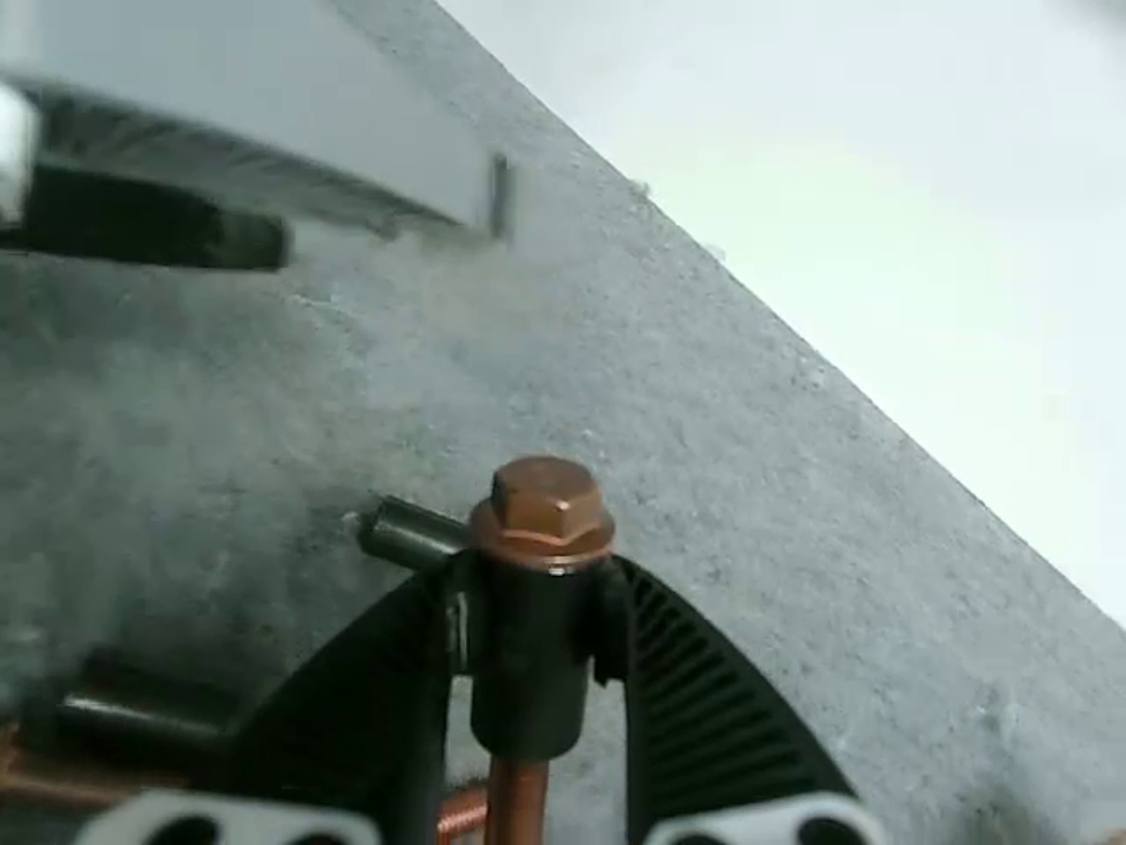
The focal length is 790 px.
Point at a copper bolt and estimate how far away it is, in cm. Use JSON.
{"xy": [546, 520], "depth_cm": 11.3}
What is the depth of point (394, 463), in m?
0.25
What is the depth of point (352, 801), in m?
0.07
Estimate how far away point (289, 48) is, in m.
0.08
